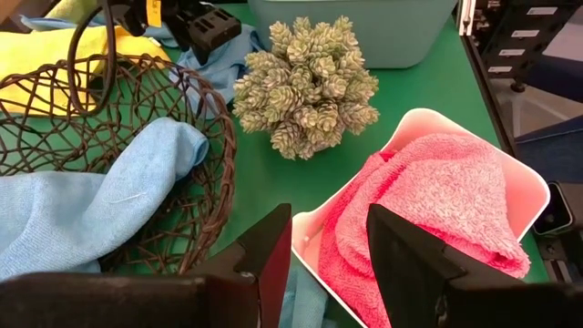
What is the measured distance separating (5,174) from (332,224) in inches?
14.33

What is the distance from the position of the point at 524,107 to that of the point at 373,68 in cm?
113.4

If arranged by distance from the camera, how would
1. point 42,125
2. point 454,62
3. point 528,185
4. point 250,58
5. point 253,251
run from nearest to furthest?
1. point 253,251
2. point 528,185
3. point 250,58
4. point 42,125
5. point 454,62

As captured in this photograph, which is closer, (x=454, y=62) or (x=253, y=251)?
(x=253, y=251)

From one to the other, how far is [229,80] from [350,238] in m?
0.282

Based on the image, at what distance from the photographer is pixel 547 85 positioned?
0.859 metres

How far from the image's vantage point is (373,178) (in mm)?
269

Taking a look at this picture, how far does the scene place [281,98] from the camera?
250 millimetres

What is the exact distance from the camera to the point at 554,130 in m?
0.525

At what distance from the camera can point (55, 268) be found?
244 millimetres

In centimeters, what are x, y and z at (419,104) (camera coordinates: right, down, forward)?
(17.1, -8.6, 40.1)

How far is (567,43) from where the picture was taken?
0.822m

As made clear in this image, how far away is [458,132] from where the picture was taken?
0.276m

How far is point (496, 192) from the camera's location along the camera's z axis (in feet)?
0.711

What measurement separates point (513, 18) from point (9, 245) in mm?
787

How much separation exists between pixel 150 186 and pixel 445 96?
39.1cm

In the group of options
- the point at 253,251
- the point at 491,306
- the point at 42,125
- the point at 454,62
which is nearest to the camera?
the point at 491,306

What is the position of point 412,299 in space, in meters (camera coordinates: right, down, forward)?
(0.028, 0.031, 0.069)

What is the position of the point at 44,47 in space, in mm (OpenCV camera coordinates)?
(-335, -160, 392)

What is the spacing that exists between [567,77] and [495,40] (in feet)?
1.420

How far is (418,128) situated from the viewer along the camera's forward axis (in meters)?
0.296

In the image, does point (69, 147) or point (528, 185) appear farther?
point (69, 147)
